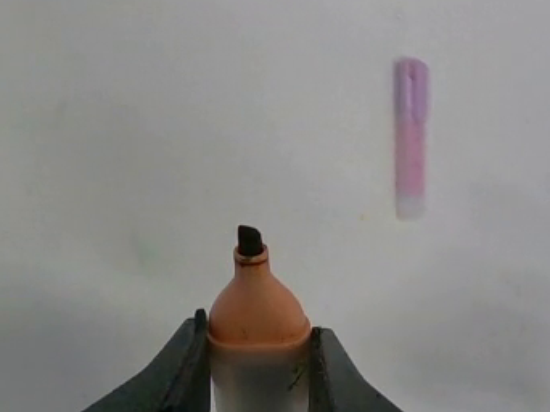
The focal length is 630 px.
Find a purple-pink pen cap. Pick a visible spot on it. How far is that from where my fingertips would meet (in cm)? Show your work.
Where the fingertips would meet: at (265, 338), depth: about 14.9 cm
Purple-pink pen cap: at (409, 70), depth: about 46.6 cm
Forward = object depth - fingertip depth = 46.6 - 14.9 = 31.7 cm
Right of the fingertips: about 9.4 cm
Down from the fingertips: about -16.1 cm
Straight-line distance = sqrt(forward^2 + right^2 + down^2) = sqrt(31.7^2 + 9.4^2 + (-16.1)^2) = 36.8 cm
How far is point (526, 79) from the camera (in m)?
0.570
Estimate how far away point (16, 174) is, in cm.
31.7
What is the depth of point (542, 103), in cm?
58.8
